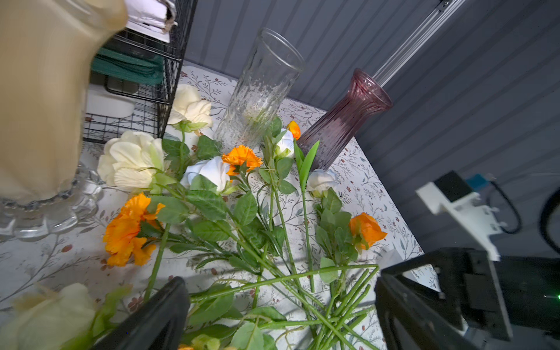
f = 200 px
Prompt: Which is closer to the gripper's fingertips, the stem near (168, 226) or the orange marigold near (242, 155)?
Response: the stem

Prompt: The orange bloom near (364, 226) is on the left or the right of the end effector?
Response: right

Prompt: Forward distance along the tool axis, fingertips to the ribbed purple vase? (in centimetres) No need to be exact.
Response: 30 cm

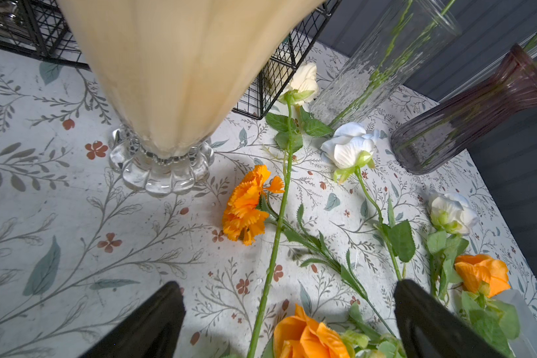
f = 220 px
Prompt: Which is closer to the gripper's fingertips, the stem near (288, 175) or the orange marigold near (244, 218)?
Response: the orange marigold

Prompt: The orange rose near (305, 342) is on the left or the right of the end effector?
Response: right

Prompt: Forward distance along the tool axis, fingertips to the orange rose near (305, 342)? (in centimetres) No need to be exact.
Response: 3 cm

